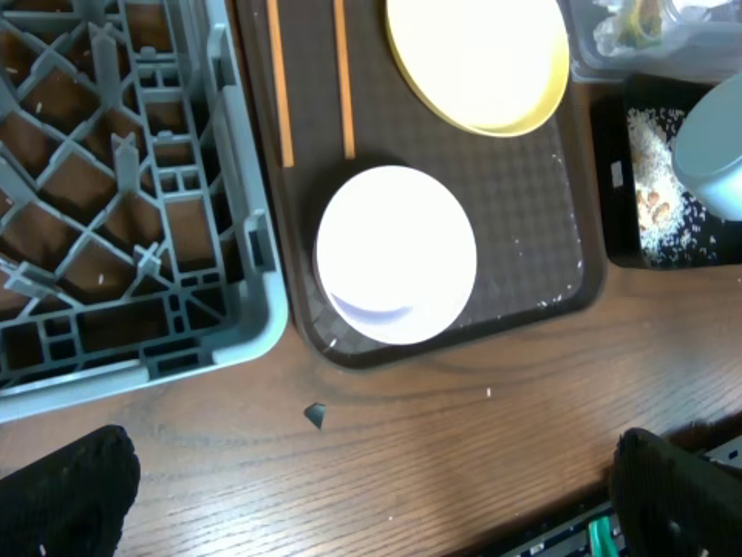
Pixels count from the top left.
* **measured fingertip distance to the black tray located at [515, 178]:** 39.1 centimetres
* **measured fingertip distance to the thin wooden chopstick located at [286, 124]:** 30.3 centimetres
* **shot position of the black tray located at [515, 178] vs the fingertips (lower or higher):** higher
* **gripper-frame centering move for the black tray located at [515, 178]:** 13.1 centimetres to the right / 4.3 centimetres down
